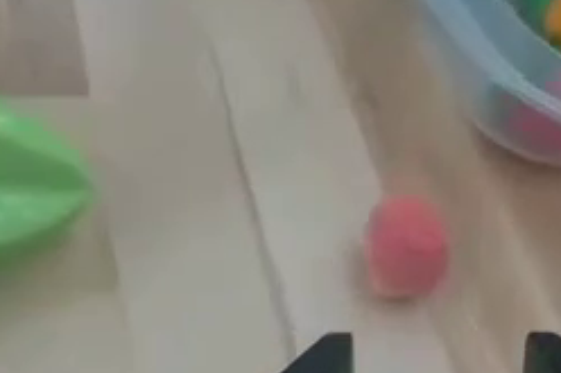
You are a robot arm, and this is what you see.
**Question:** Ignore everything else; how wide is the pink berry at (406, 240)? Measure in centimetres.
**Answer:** I'd estimate 2.3 cm.

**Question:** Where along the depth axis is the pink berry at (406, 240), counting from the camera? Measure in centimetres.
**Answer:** I'd estimate 20.8 cm.

